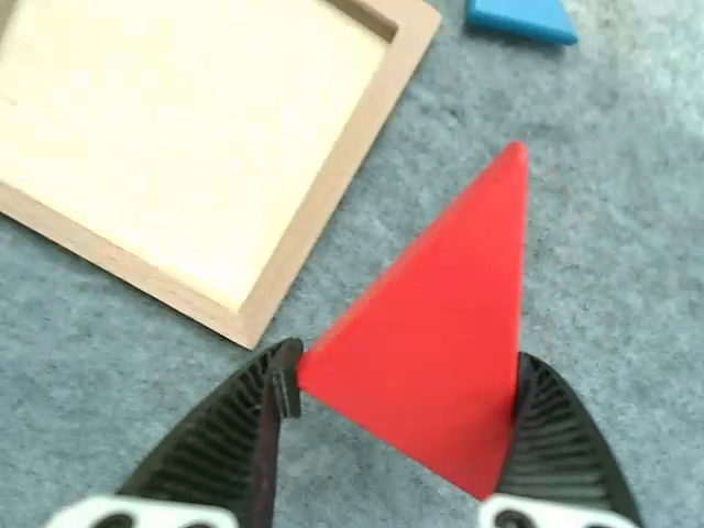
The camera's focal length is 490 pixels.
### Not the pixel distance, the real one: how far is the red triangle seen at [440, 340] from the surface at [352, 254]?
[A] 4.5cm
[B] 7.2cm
B

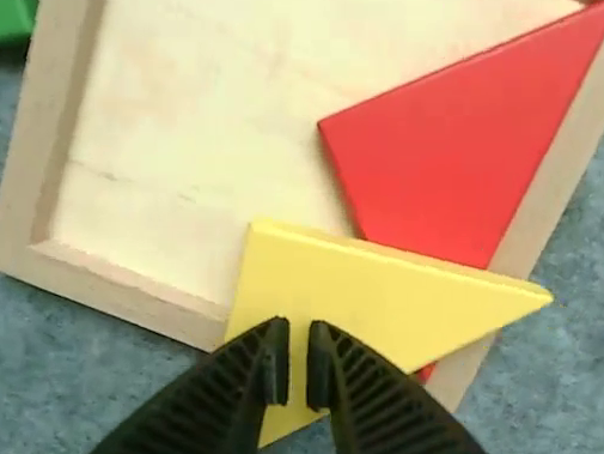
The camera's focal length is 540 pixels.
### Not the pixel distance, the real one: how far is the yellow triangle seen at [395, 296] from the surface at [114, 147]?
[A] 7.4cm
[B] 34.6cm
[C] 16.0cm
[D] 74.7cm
A

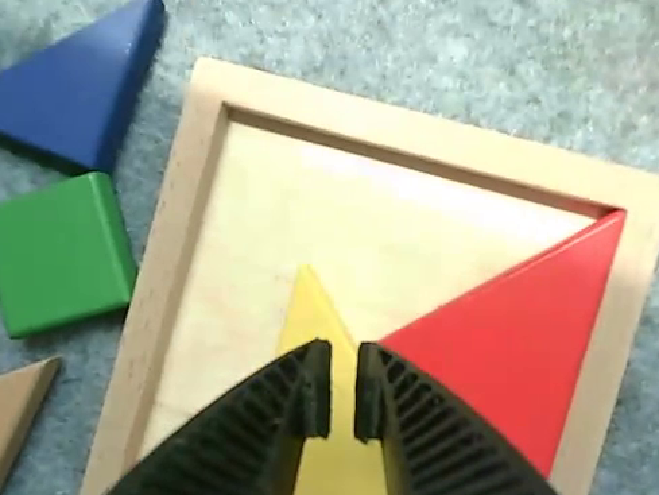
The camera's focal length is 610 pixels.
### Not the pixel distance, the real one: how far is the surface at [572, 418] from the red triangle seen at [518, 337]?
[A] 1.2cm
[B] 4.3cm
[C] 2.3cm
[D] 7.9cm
C

